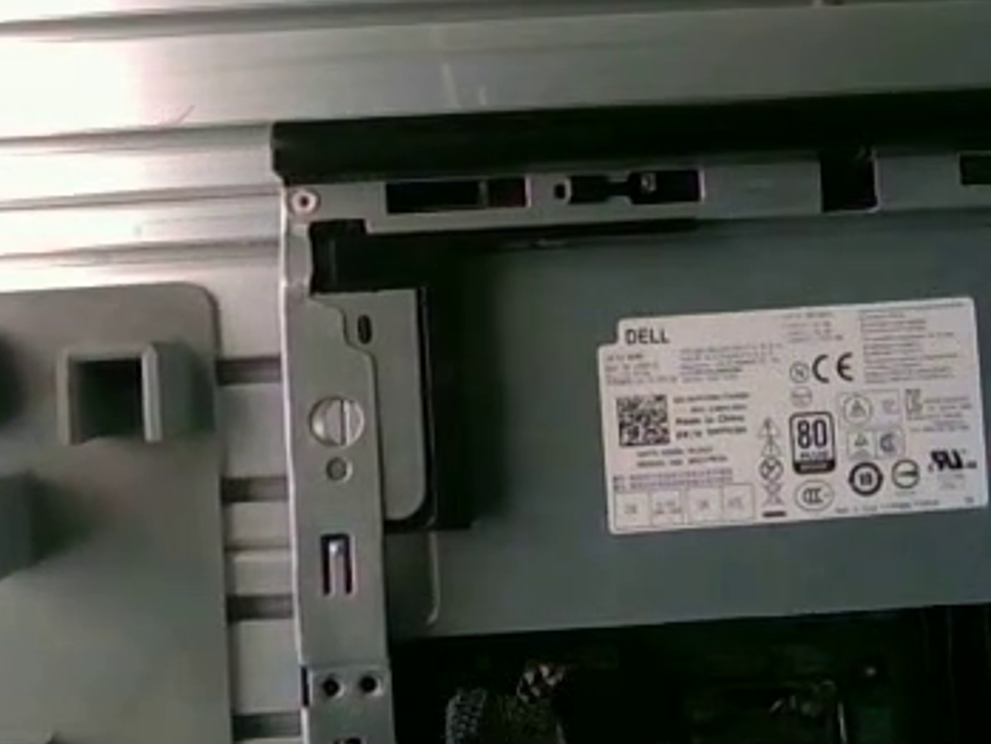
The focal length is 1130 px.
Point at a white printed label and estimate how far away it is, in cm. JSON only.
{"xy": [824, 413], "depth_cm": 22.5}
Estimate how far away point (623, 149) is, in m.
0.215
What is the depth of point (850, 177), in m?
0.218
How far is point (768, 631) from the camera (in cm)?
36.4
